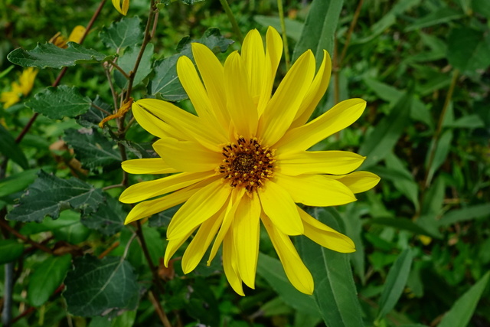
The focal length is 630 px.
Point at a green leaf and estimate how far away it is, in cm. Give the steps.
Location: (56, 56)
Edges: (7, 57), (113, 56)
Size in the image = √((113 - 7)² + (57 - 56)²) = 106 px
Physical size ≈ 3.0 cm
Depth = focal length × physical size / size in the image = 630 × 3.0 / 106 = 17.8 cm
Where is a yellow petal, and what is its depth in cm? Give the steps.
Location: (247, 237)
Edges: (246, 285), (248, 196)
Size in the image = √((248 - 246)² + (285 - 196)²) = 89 px
Physical size ≈ 2.7 cm
Depth = focal length × physical size / size in the image = 630 × 2.7 / 89 = 19.1 cm
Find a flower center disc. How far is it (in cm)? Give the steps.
Location: (246, 164)
Edges: (223, 162), (273, 165)
Size in the image = √((273 - 223)² + (165 - 162)²) = 50 px
Physical size ≈ 1.7 cm
Depth = focal length × physical size / size in the image = 630 × 1.7 / 50 = 21.4 cm
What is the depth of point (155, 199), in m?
0.188
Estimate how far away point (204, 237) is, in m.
0.194
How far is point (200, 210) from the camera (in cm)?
19.1
